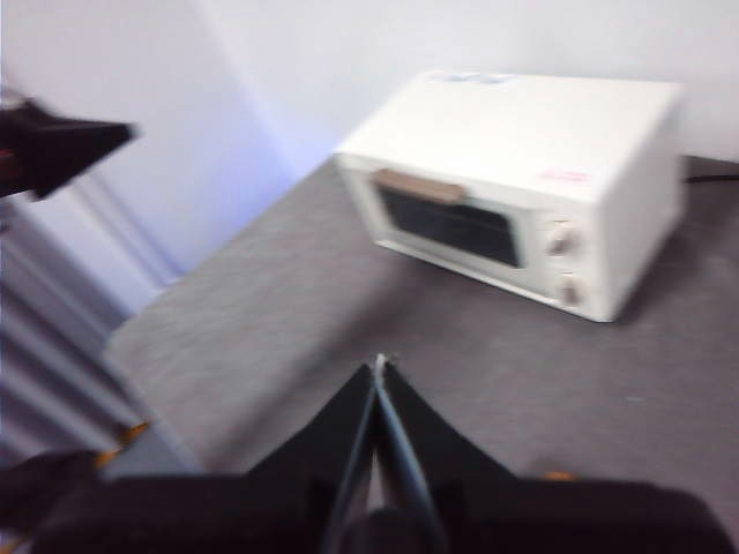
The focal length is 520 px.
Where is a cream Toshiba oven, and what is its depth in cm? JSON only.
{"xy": [535, 185], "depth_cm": 50.7}
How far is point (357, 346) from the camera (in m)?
0.71
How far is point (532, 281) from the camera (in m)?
0.62
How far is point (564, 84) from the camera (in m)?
0.62
